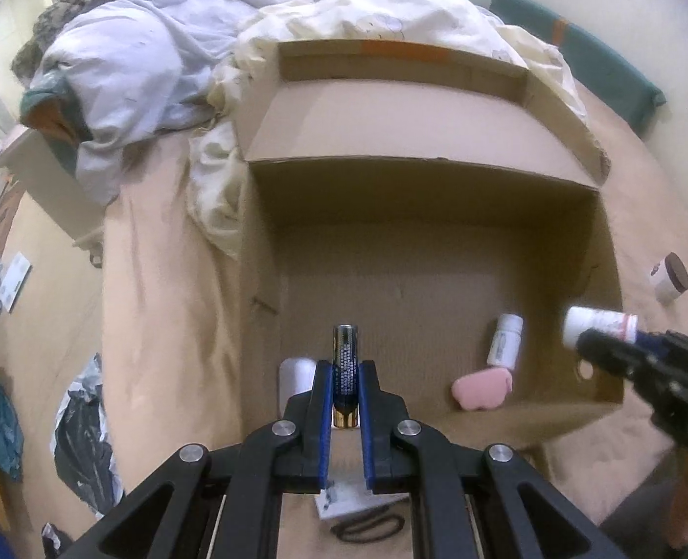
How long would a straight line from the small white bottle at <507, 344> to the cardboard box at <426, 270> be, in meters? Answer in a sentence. Between the small white bottle at <507, 344> and the cardboard box at <426, 270>, the distance is 0.099 meters.
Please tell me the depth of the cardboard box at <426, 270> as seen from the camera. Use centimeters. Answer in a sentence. The distance from the camera to the cardboard box at <426, 270> is 26.8 centimeters.
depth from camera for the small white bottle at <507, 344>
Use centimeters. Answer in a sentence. Along the camera's viewing axis, the small white bottle at <507, 344> is 23.0 centimeters out.
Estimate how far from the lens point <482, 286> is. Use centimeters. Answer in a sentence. The range from the camera to point <482, 286> is 26.5 centimeters.
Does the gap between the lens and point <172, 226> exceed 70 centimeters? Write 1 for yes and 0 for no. 0
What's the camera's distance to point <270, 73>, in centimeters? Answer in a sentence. Point <270, 73> appears at a camera distance of 22.9 centimeters.
